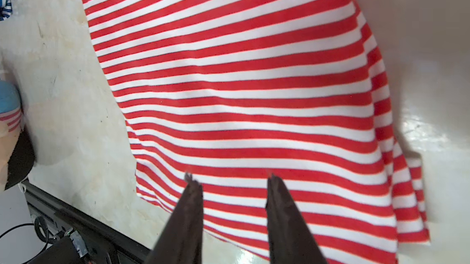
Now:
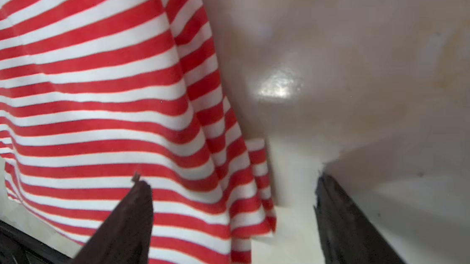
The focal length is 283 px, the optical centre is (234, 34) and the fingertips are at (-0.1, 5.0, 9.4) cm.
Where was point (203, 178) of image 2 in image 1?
[378, 185]
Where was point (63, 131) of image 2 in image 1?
[221, 138]
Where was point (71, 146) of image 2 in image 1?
[230, 151]
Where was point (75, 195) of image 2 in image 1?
[229, 194]
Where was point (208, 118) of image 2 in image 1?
[382, 135]
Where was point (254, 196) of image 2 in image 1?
[413, 207]
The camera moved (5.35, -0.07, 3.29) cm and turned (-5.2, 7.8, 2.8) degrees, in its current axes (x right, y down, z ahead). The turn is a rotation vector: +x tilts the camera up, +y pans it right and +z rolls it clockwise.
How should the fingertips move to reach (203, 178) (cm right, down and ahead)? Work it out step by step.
In image 1: (378, 185)
Lens distortion: small
Corrected for the turn = (378, 185) rotated by (5.2, -7.8, -2.8) degrees = (334, 141)
Parallax in x = 334 - 203 = 131 px
Pixels from centre = 334 - 234 = 100 px
Depth = (focal length * move right - pixels from centre * move ahead) / parallax = (283 * 5.35 - 100 * 3.29) / 131 = (1514.05 - 329) / 131 = 1185.05 / 131 = 9.0 cm
Right of the camera ≈ -1.0 cm
Down from the camera ≈ 4.3 cm
Offset = (right, down, depth) - fingertips = (-1.0, 4.3, 9.0) - (-0.1, 5.0, 9.4) = (-0.9, -0.7, -0.4) cm
Between the fingers? yes
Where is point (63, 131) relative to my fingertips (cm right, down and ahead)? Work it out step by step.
In image 1: (221, 138)
Lens distortion: small
Corrected for the turn = (221, 138) rotated by (5.2, -7.8, -2.8) degrees = (187, 112)
Parallax in x = 187 - 63 = 124 px
Pixels from centre = 187 - 234 = -47 px
Depth = (focal length * move right - pixels from centre * move ahead) / parallax = (283 * 5.35 - (-47) * 3.29) / 124 = (1514.05 - (-154.63)) / 124 = 1668.68 / 124 = 13.5 cm
Right of the camera ≈ -8.2 cm
Down from the camera ≈ 4.3 cm
Offset = (right, down, depth) - fingertips = (-8.2, 4.3, 13.5) - (-0.1, 5.0, 9.4) = (-8.1, -0.7, 4.1) cm
Between the fingers? no
